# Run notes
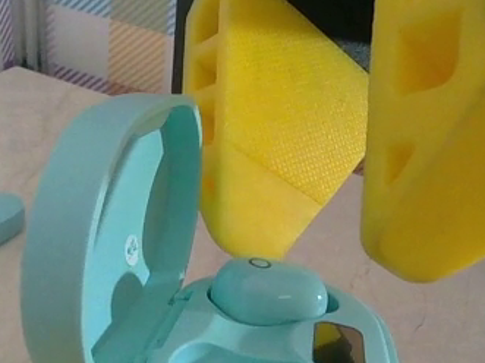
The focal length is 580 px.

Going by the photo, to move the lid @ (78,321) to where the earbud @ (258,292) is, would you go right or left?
Right
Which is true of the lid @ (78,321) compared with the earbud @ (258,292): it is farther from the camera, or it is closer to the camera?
Closer
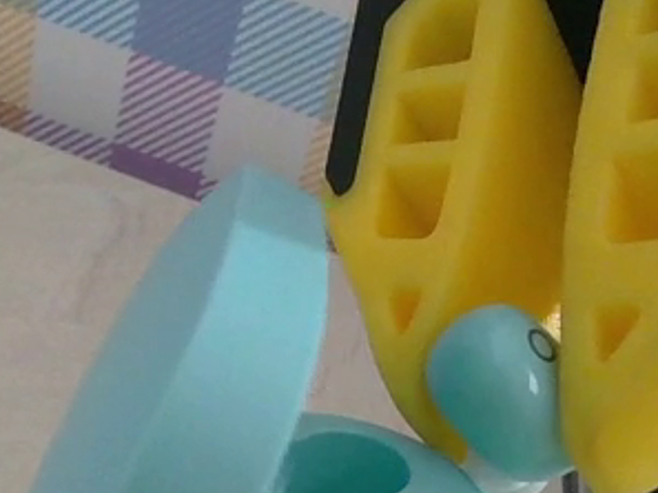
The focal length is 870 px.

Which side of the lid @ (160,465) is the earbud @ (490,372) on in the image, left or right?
Right
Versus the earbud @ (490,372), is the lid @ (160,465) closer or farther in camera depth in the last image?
Closer
